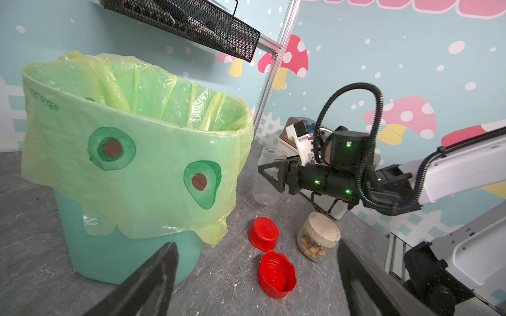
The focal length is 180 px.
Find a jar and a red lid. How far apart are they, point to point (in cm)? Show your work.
Jar: at (319, 236), depth ≈ 38.9 cm
Red lid: at (264, 232), depth ≈ 39.7 cm
Gap across the image ≈ 12.0 cm
Depth gap = 39.7 - 38.9 = 0.8 cm
Total distance = sqrt(gap across the image^2 + depth gap^2) = sqrt(12.0^2 + 0.8^2) = 12.0 cm
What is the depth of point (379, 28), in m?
0.605
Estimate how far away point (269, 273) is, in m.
0.347
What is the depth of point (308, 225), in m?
0.411
